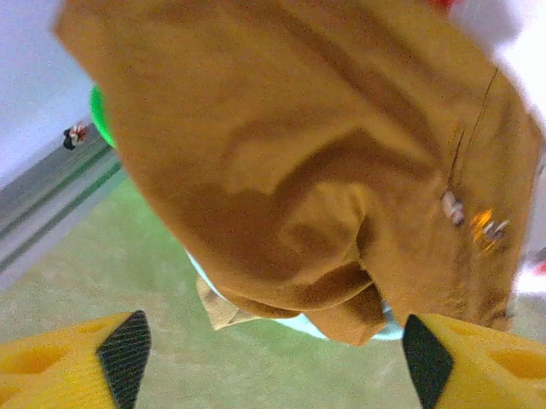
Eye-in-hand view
<question>Left or right of the gripper: the small pale button at (452,207)?
A. left
B. right</question>
<answer>B</answer>
<question>tcp to the small pale button at (452,207) along the approach axis, how far
A. 68 mm
B. 130 mm
C. 35 mm
D. 18 mm</question>
<answer>B</answer>
